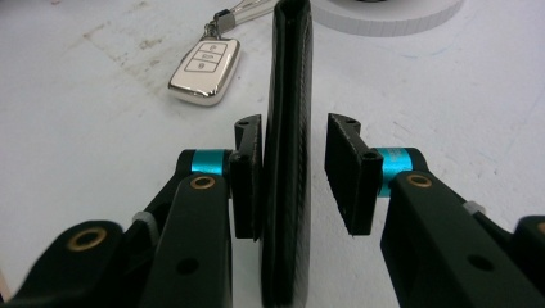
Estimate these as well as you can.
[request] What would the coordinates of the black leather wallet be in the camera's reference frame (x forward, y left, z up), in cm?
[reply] (9.3, -0.5, -0.2)
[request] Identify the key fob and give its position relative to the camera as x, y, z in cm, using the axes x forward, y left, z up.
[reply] (20.9, 5.1, 6.0)
